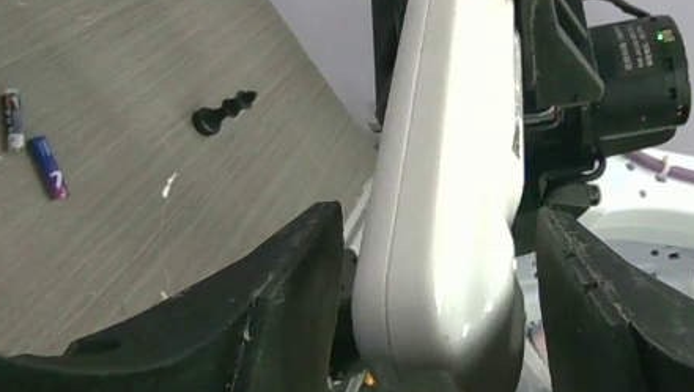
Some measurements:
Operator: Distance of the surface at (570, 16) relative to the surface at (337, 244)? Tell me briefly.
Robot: About 13.5cm, straight-line.
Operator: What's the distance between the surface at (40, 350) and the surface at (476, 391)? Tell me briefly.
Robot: Just about 39.9cm.
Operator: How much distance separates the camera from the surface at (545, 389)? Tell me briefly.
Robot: Depth: 90.7cm.
